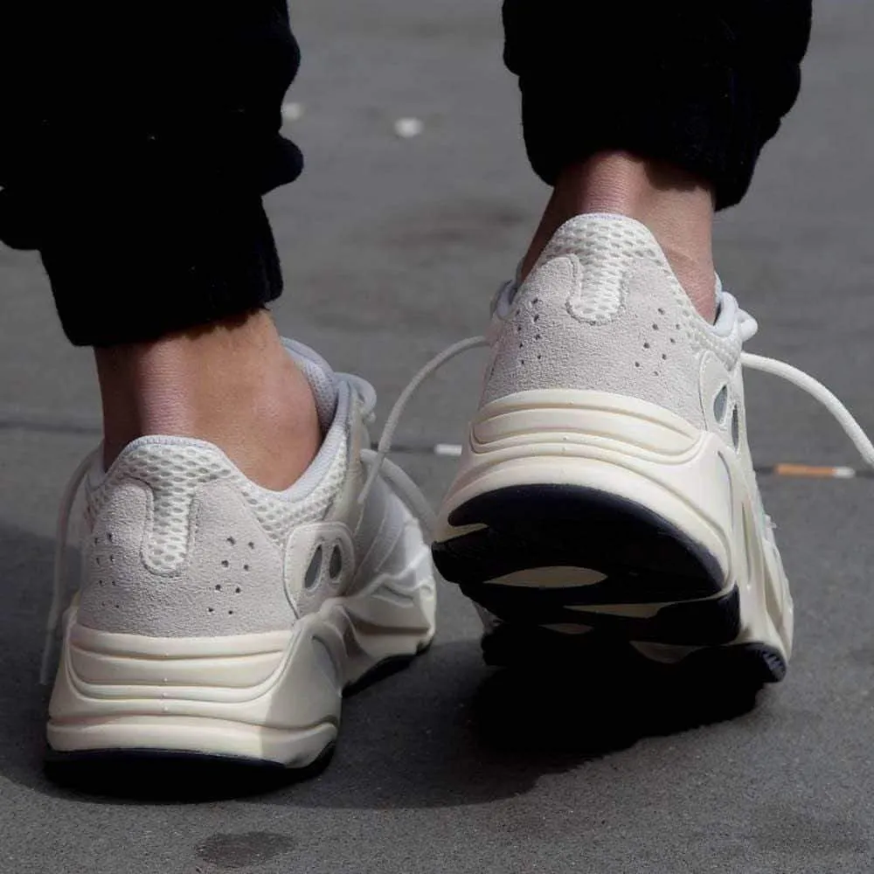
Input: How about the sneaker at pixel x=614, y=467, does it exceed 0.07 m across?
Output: Yes
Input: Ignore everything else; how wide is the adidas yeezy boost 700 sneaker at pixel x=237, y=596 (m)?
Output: Approximately 0.11 m
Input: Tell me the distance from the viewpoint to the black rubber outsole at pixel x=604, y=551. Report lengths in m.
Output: Approximately 0.75 m
